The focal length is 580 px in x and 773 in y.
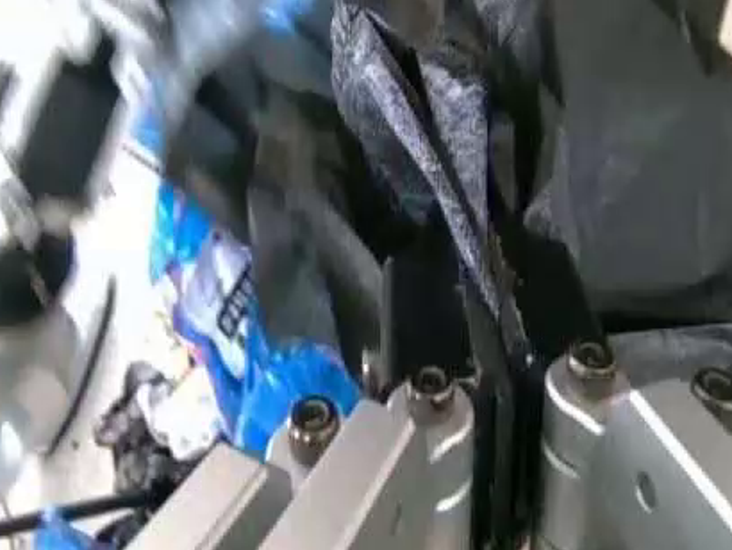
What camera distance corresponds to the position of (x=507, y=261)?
0.356 feet

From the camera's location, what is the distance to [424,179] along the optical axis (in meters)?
0.118

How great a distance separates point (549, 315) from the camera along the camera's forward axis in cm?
10.0

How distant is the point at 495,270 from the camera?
0.353 feet
